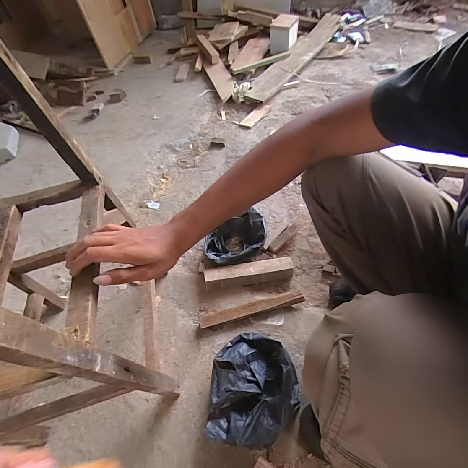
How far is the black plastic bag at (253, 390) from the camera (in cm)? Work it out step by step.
Endpoints: (251, 332), (251, 449)
Real size ~ 24.3 cm
Size in the image = 449 - 332 = 117 px
Focal length ~ 270 px
Distance from the camera = focal length * real size / size in the image = 270 * 24.3 / 117 = 56.1 cm
